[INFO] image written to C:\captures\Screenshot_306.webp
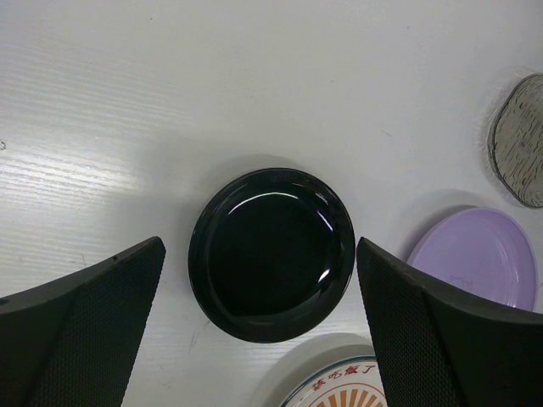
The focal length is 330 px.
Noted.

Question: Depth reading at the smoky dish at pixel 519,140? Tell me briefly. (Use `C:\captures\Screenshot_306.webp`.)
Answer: Around 393 mm.

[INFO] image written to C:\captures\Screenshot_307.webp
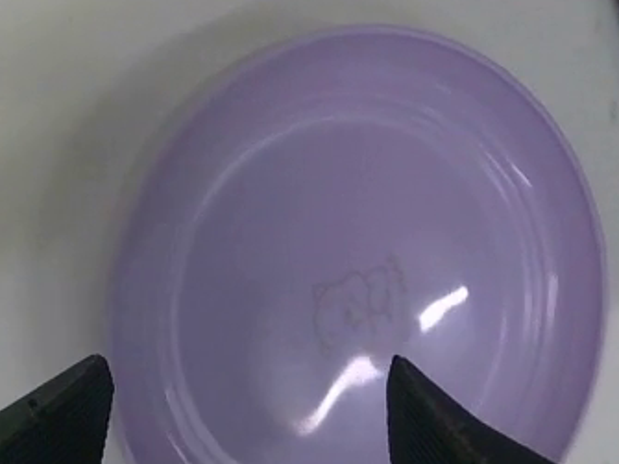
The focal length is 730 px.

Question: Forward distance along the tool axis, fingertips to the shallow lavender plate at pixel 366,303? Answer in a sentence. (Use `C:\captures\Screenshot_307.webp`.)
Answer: That'd be 85 mm.

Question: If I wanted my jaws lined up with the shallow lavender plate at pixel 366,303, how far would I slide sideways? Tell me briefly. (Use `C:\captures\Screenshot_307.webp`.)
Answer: Best guess: 40 mm right.

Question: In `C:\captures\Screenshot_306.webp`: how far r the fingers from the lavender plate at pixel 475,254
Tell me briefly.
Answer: About 334 mm straight-line.

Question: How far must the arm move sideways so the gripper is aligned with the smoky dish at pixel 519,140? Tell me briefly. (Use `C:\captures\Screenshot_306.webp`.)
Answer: 300 mm right, approximately.

